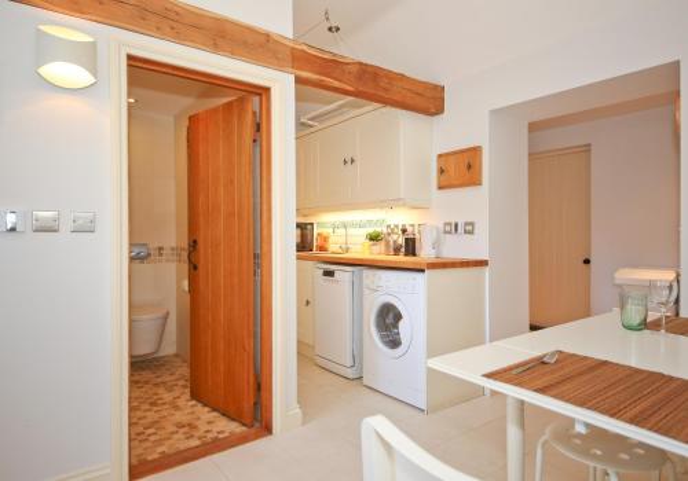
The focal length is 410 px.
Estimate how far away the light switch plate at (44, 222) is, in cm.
169.2
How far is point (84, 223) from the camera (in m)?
1.767
